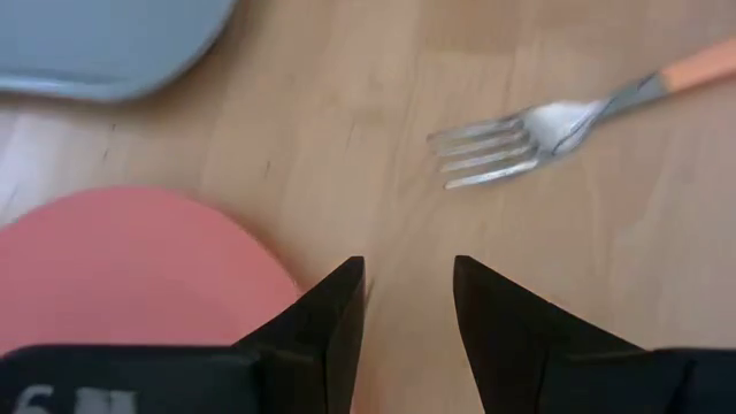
Depth check: which is nearer the camera, the spot at pixel (119, 197) or the fork at pixel (541, 130)?

The fork at pixel (541, 130).

0.23 m — is the spot at pixel (443, 106) closer than that to the camera?

Yep.

Along the viewing direction, how far away is the spot at pixel (400, 376), in m?

0.157 m.

how far away is the spot at pixel (354, 246) from the camera in this shot
Give it in m.

0.168 m.

